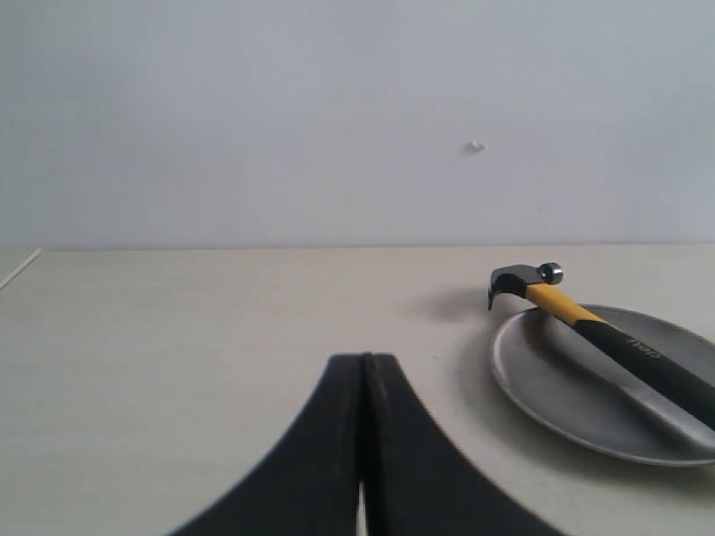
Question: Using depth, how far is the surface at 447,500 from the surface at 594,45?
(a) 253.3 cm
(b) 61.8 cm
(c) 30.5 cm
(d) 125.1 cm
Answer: (b) 61.8 cm

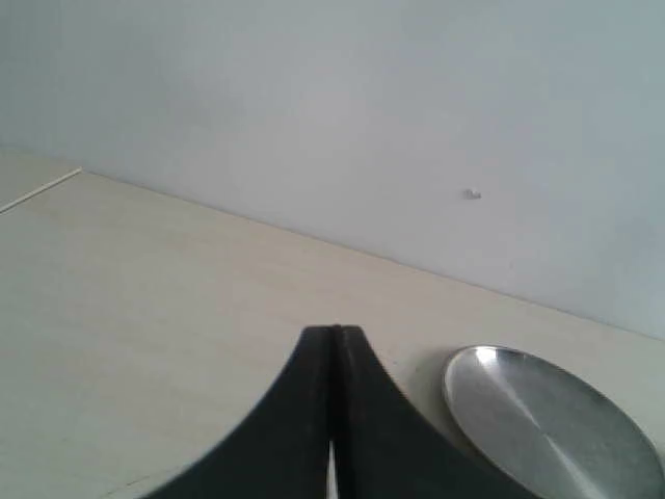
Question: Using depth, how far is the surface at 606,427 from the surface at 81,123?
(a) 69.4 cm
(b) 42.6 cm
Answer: (a) 69.4 cm

